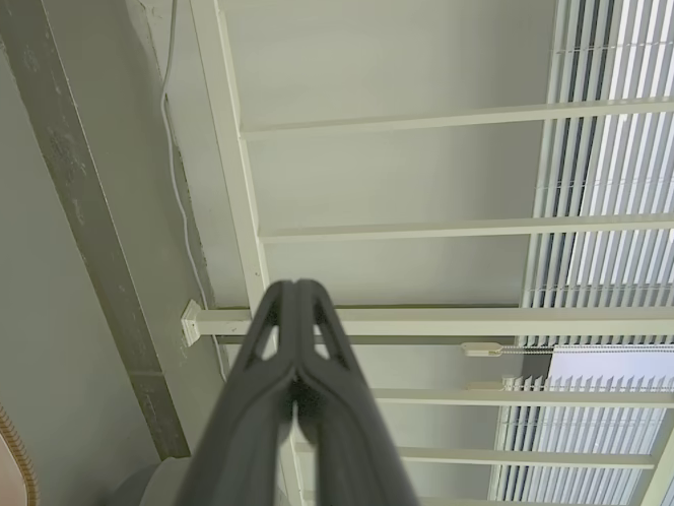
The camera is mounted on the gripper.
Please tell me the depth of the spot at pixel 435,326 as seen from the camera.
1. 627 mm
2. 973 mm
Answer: 2
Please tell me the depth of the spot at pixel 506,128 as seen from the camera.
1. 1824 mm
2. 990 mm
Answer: 2
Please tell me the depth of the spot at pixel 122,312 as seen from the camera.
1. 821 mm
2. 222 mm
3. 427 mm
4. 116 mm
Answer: 1
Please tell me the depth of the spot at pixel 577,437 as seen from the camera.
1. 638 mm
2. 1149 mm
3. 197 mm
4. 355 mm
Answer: 2
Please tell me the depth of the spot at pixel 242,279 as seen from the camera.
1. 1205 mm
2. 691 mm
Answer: 1
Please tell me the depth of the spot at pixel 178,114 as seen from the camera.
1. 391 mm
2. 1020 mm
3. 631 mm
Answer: 2
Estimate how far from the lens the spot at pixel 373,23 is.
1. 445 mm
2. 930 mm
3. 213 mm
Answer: 2
